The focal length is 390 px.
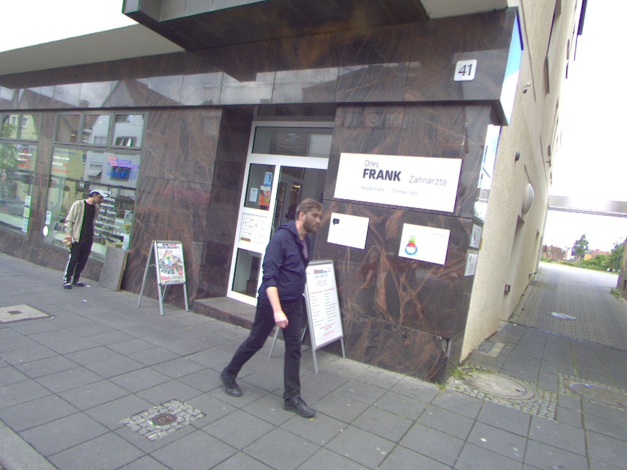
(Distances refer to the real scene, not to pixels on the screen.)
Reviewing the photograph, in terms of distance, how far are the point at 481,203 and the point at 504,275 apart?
10.9ft

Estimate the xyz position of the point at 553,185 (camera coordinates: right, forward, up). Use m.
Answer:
(10.94, 17.34, 2.16)

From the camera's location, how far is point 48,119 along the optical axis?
8.81 metres

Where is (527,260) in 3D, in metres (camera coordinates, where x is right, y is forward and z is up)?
(6.05, 10.70, -0.69)

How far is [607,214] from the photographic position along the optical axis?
15887 mm

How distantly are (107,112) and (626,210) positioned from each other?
729 inches

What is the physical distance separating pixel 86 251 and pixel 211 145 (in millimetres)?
3102

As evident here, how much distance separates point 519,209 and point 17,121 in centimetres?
1313

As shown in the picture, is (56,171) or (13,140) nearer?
(56,171)

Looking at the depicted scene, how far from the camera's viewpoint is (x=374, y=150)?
176 inches

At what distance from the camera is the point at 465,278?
3.95 m

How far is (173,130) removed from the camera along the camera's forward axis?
6426 millimetres

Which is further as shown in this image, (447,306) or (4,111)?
(4,111)

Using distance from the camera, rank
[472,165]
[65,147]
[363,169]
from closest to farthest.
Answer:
[472,165] → [363,169] → [65,147]

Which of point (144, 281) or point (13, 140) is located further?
point (13, 140)

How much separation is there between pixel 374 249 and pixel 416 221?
0.57m

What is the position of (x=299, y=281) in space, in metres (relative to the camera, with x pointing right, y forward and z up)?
(-0.11, 3.16, -0.37)

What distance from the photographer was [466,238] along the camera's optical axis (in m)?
3.83

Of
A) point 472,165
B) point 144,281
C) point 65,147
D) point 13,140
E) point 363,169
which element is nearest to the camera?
point 472,165

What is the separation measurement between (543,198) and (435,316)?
447 inches

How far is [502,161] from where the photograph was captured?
473 centimetres

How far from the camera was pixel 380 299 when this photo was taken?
4295 millimetres

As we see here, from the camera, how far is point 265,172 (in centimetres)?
679
